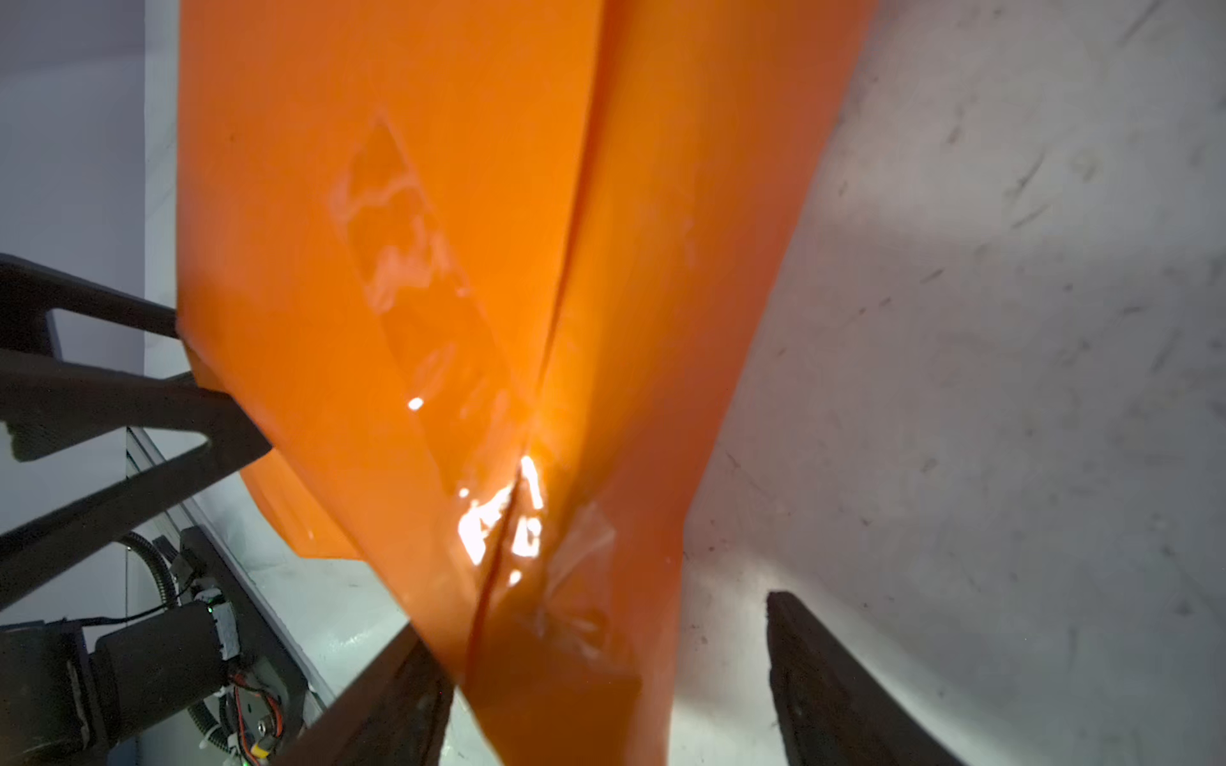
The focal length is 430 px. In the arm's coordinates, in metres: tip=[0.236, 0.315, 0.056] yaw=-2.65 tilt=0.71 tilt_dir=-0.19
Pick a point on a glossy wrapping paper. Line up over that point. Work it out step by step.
Glossy wrapping paper: pixel (491, 198)
Going straight down, the gripper lands at: (682, 550)
Error right in the picture ≈ 0.007 m (as if seen from straight overhead; perspective puts the point's pixel left of the landing spot)
Error up in the picture ≈ 0.074 m
Picture right, in the arm's axes = (cos(yaw), sin(yaw)) = (cos(-2.65), sin(-2.65)) = (-0.882, -0.472)
Picture up, in the arm's axes = (-sin(yaw), cos(yaw)) = (0.472, -0.882)
Move = error right * picture right + error up * picture up = 0.007 * (-0.882, -0.472) + 0.074 * (0.472, -0.882) = (0.029, -0.069) m
Goal = tip + move = (0.236, 0.315) + (0.029, -0.069) = (0.265, 0.246) m
Length of the move = sqrt(0.029^2 + (-0.069)^2) = 0.075 m
Already lined up (within 0.02 m)? 0.075 >= 0.02, so no
